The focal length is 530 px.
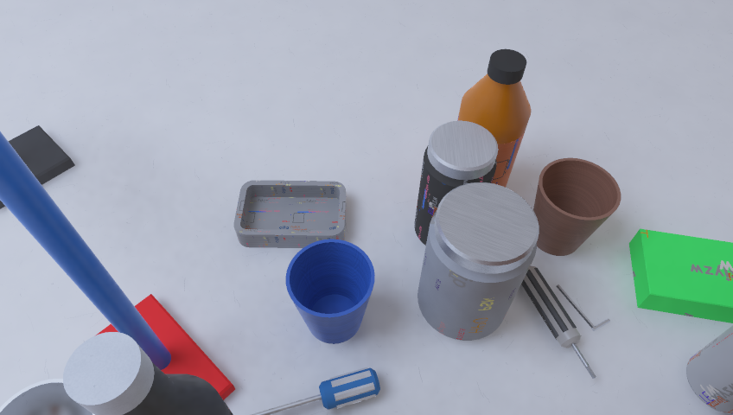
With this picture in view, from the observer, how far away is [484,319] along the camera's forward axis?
0.425 meters

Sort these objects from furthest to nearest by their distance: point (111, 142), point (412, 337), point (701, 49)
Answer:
point (701, 49) > point (111, 142) > point (412, 337)

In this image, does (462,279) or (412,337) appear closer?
(462,279)

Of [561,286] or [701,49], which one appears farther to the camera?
[701,49]

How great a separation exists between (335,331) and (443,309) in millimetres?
89

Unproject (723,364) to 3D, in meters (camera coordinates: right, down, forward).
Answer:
(0.268, 0.118, 0.397)

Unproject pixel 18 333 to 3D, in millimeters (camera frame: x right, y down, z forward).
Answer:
(-306, 111, 464)

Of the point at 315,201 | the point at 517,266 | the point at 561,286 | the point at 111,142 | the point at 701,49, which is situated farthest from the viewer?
the point at 701,49

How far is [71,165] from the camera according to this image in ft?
1.890

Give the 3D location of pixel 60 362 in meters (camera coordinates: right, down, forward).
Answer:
(-0.261, 0.132, 0.449)

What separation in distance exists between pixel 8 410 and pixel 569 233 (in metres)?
0.477

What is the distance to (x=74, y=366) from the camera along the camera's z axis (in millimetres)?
212

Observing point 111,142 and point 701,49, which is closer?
point 111,142

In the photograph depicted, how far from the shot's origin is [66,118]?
626 millimetres

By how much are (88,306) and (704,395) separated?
20.92 inches

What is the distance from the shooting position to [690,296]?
459 mm

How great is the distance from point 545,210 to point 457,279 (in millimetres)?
138

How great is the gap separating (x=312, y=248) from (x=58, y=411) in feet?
0.782

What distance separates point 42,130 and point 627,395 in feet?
2.123

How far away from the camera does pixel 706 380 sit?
417 mm

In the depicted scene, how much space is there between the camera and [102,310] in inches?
13.48

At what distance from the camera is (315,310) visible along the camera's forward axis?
0.475m

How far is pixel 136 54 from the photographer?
0.699m
